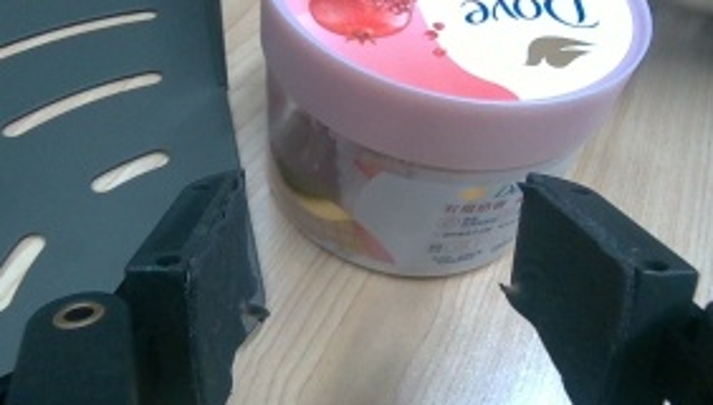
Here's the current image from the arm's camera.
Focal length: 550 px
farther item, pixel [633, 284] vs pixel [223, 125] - pixel [223, 125]
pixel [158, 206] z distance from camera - 17 centimetres
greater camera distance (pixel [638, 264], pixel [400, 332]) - pixel [400, 332]
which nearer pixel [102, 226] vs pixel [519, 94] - pixel [519, 94]
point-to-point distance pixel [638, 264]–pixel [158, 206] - 13 centimetres
